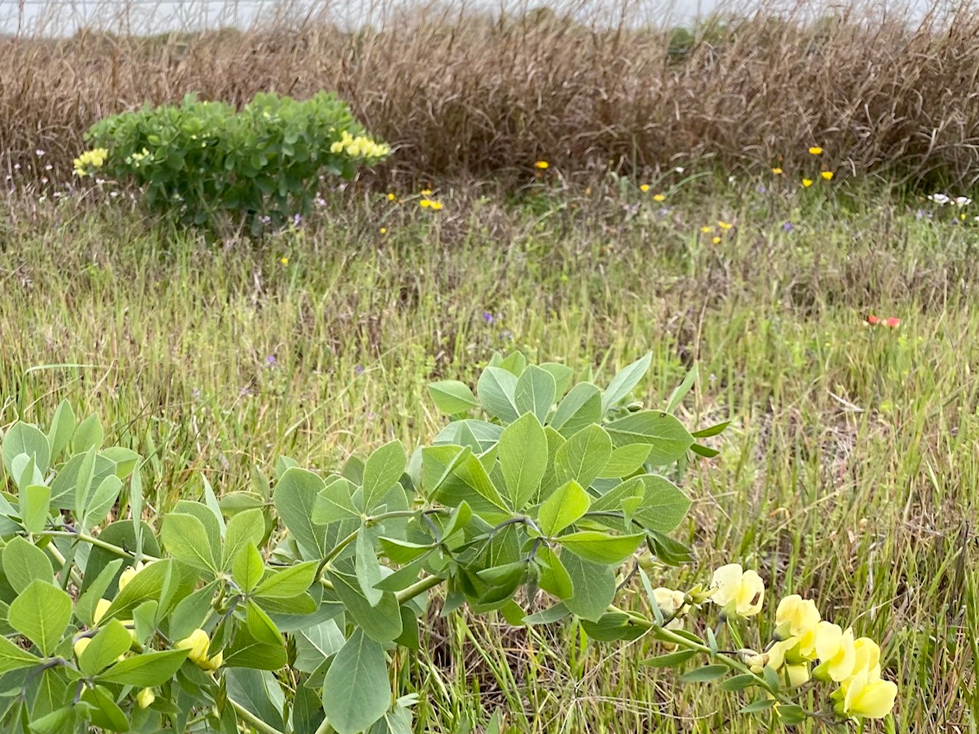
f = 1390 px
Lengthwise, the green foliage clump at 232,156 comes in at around 0.67 metres.
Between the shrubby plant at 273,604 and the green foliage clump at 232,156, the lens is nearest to the shrubby plant.
